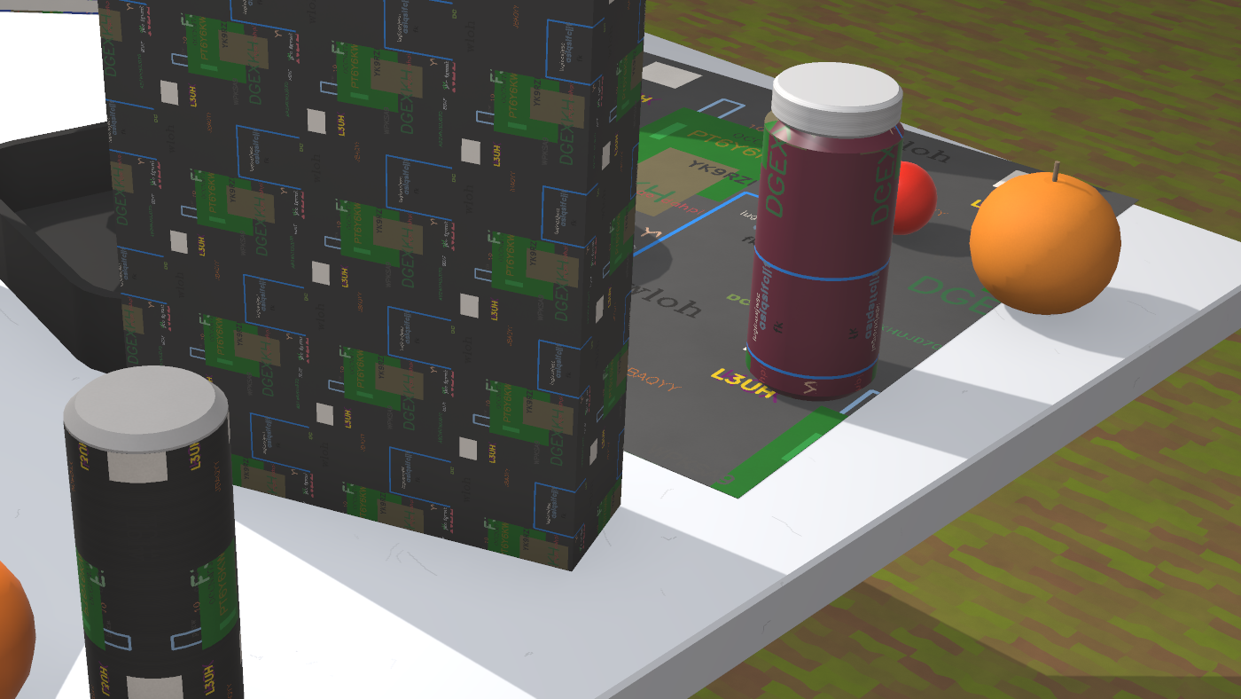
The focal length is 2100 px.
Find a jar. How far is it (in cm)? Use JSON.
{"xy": [824, 230], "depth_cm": 92.8}
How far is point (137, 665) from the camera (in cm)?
70.7
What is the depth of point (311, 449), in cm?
86.7
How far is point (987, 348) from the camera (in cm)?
103.0
